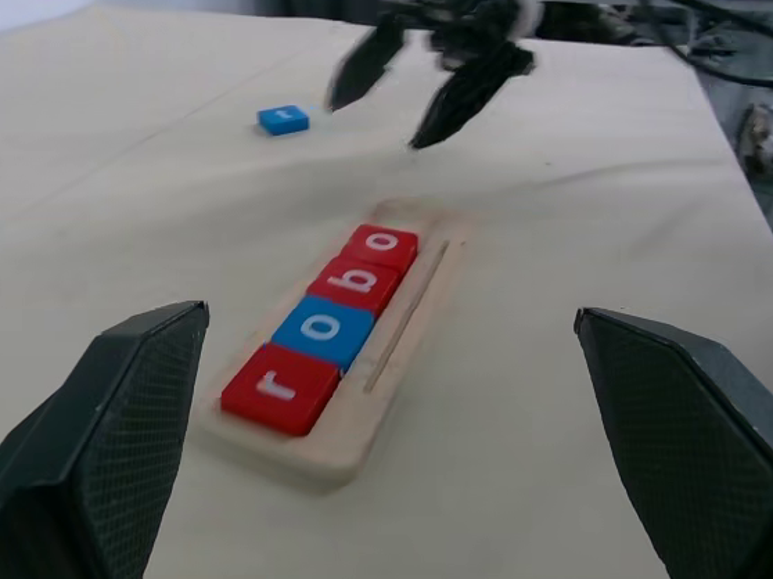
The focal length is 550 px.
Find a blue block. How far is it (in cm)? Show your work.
Position in the image: (283, 119)
Opposite edges: (258, 124), (309, 116)
Apparent size = √((309 − 258)² + (124 − 116)²) = 52 px
Real size ≈ 4.0 cm
Depth = focal length × real size ÷ apparent size = 550 × 4.0 ÷ 52 = 42.3 cm
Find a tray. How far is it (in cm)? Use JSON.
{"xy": [329, 445], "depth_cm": 17.6}
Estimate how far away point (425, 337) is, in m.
0.227
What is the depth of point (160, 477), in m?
0.077
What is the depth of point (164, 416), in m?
0.078
